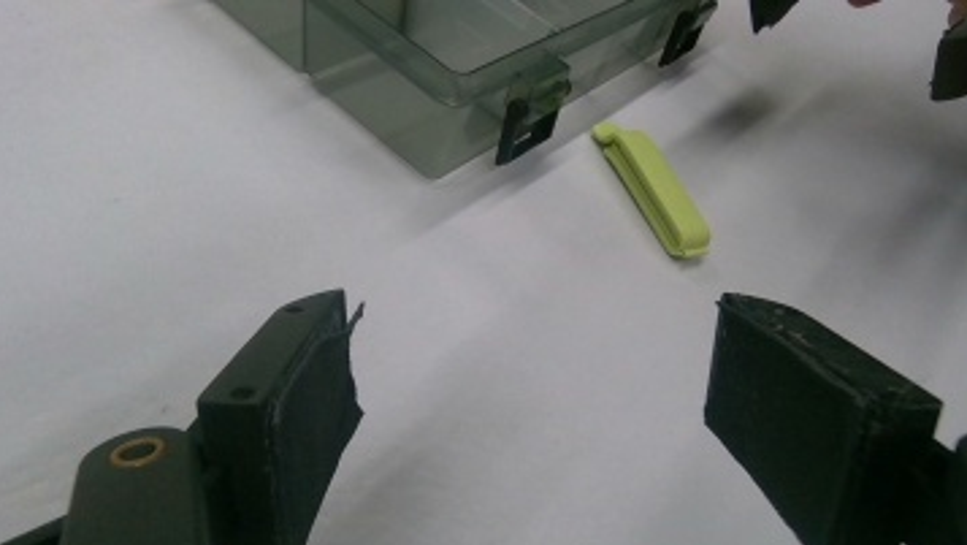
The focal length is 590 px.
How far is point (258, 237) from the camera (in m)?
0.167
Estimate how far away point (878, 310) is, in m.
0.214
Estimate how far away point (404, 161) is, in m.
0.197
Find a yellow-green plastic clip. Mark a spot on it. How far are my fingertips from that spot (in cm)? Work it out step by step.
Where the fingertips would meet: at (523, 335), depth ≈ 11.2 cm
Yellow-green plastic clip: at (637, 158), depth ≈ 20.9 cm
Ahead = object depth − fingertip depth = 20.9 − 11.2 = 9.7 cm
Right of the fingertips ≈ 4.9 cm
Down from the fingertips ≈ -6.1 cm
Distance = √(ahead² + right² + down²) = √(9.7² + 4.9² + (-6.1)²) = 12.5 cm
